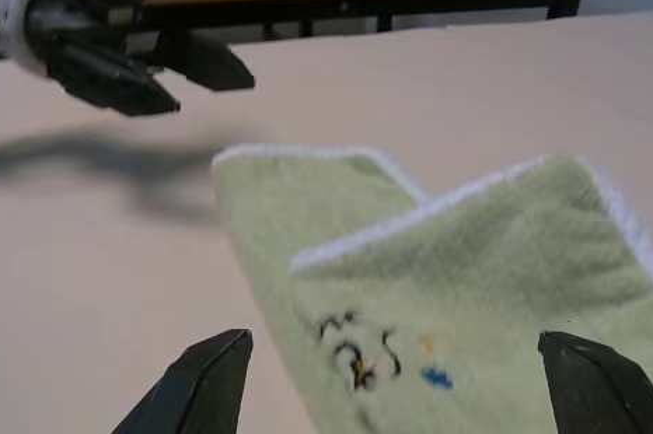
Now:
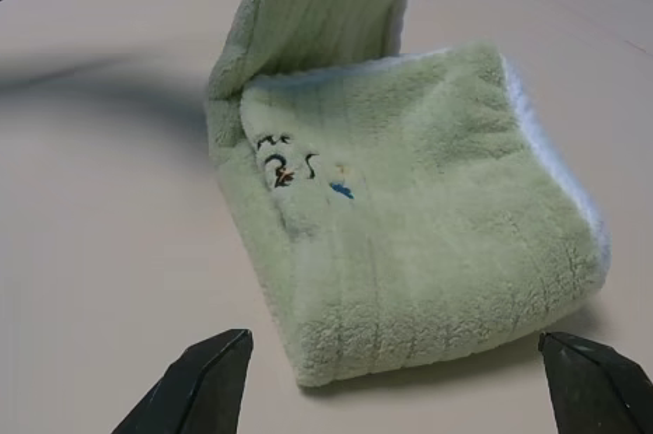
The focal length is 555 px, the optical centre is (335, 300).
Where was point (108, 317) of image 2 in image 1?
out of view
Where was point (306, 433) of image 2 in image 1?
out of view
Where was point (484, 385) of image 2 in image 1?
out of view
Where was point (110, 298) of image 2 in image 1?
out of view
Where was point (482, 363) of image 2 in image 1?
out of view
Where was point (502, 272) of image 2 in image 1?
out of view
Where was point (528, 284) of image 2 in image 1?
out of view
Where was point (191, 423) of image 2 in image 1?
on the gripper
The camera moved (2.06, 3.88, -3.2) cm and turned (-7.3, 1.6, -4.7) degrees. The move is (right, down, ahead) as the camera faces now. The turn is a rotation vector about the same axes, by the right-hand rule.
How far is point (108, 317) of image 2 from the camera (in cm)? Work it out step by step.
Same point in image 1: out of view, so can't triangulate
Depth ≈ 19.2 cm
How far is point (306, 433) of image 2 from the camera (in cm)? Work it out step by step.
Same point in image 1: out of view, so can't triangulate
Depth ≈ 17.0 cm
